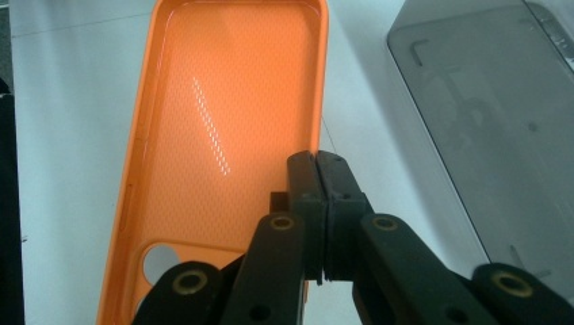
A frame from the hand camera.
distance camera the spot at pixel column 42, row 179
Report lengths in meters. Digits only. 0.184
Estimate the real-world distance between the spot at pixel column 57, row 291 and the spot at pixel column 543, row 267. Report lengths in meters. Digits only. 0.298
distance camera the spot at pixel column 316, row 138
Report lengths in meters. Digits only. 0.098
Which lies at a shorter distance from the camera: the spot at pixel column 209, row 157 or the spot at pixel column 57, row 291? spot at pixel column 209, row 157
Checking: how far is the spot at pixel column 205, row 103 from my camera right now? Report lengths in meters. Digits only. 0.110
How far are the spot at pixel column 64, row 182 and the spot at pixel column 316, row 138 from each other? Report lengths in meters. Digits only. 0.175
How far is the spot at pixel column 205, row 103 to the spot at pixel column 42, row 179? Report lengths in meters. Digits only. 0.147
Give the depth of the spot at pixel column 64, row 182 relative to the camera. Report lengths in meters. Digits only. 0.185
